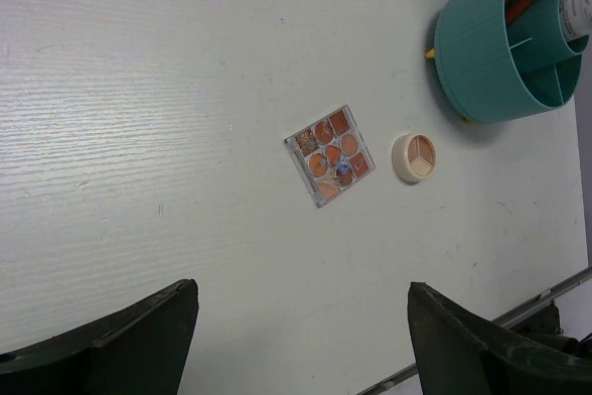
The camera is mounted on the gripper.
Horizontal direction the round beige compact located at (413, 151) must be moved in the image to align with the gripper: left.
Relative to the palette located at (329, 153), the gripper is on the left.
